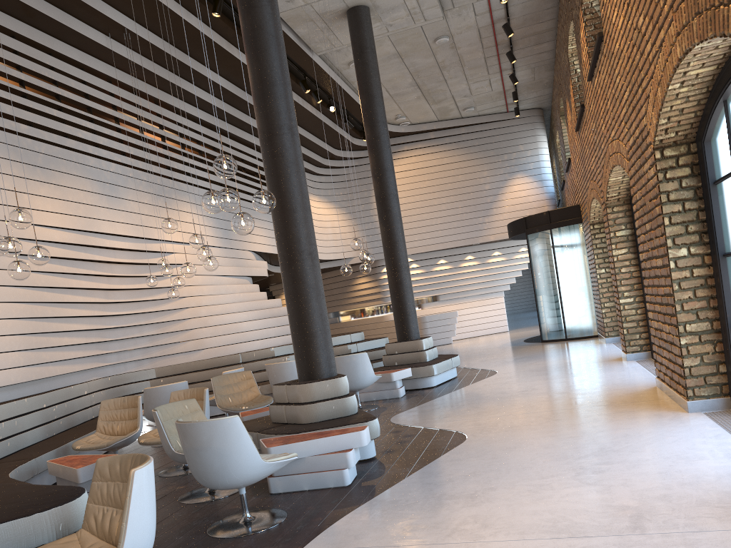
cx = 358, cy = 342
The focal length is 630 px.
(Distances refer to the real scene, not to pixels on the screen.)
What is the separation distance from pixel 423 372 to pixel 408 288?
5.03ft

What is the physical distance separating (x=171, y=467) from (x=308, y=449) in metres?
2.38

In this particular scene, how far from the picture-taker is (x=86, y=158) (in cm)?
841

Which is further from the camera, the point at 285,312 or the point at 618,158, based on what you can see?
the point at 285,312

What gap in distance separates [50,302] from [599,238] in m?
9.14

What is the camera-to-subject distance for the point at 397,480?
15.2 feet

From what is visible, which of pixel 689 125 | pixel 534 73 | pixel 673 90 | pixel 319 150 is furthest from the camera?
pixel 319 150

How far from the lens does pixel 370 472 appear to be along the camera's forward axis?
501cm

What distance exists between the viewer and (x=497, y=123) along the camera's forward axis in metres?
17.5

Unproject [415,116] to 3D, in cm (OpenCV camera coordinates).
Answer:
(151, -592, 1653)

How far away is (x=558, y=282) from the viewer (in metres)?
13.3

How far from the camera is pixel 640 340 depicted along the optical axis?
884 cm

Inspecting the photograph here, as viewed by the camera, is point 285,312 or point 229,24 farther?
point 285,312

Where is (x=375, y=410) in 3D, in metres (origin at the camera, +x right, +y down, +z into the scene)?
(0.23, 0.88, 8.07)

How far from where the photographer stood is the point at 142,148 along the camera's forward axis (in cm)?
982

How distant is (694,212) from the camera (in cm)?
512

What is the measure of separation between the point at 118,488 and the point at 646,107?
4.92 m

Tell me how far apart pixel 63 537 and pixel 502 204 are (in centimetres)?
1639

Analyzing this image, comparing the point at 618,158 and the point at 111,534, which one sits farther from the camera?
the point at 618,158

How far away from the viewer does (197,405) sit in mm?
5394

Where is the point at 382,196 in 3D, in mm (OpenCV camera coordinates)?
(381, -2304, 9964)

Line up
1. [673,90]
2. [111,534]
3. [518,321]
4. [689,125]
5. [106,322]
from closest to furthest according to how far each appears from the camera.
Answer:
[111,534], [673,90], [689,125], [106,322], [518,321]

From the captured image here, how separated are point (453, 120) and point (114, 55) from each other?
10542 millimetres
